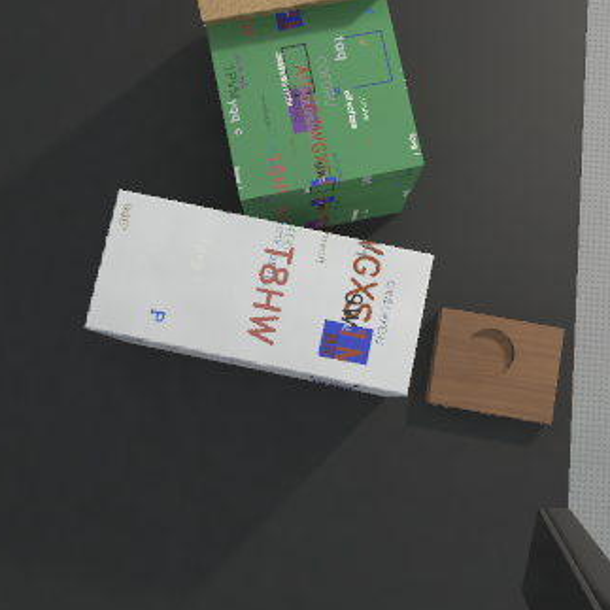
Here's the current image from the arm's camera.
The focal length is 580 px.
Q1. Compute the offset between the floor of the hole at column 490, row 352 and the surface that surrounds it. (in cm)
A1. 0.3

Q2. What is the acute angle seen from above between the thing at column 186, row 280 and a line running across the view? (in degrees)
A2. 12

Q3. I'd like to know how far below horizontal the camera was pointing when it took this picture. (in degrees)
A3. 80

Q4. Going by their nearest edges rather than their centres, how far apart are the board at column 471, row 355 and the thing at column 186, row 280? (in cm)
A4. 1.9

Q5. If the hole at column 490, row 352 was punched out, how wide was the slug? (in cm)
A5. 2.6

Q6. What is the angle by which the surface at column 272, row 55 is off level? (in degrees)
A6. 0

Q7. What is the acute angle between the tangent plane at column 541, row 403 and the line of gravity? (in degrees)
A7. 90

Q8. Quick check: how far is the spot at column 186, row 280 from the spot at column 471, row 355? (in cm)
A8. 15.3

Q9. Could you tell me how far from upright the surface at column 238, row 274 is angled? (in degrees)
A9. 90

